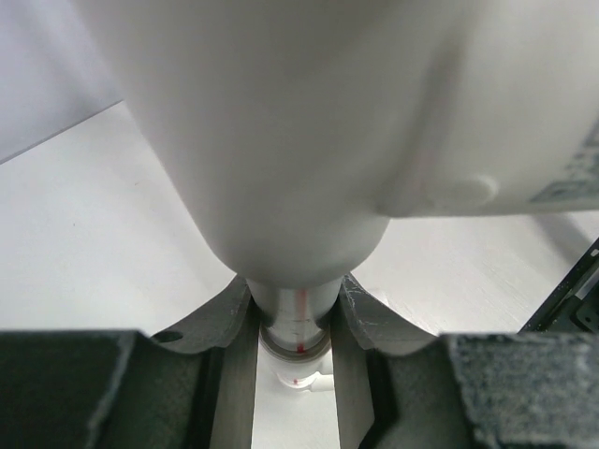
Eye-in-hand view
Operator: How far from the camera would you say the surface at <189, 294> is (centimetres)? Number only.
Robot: 48.6
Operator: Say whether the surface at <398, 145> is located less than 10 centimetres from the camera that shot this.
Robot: yes
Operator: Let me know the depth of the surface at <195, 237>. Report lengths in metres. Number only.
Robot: 0.528
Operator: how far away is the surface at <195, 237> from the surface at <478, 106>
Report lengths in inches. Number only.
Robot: 20.0
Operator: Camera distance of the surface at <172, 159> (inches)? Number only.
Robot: 2.7
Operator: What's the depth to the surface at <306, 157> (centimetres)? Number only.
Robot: 6.0
